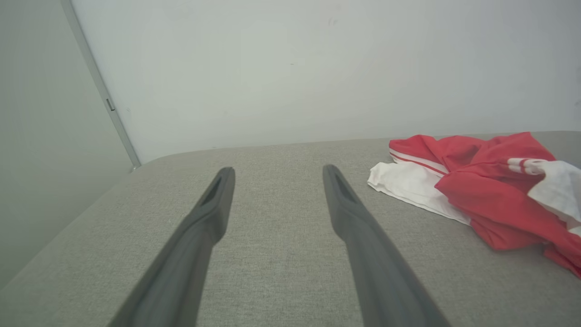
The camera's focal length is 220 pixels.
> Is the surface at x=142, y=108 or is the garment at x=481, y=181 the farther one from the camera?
the surface at x=142, y=108
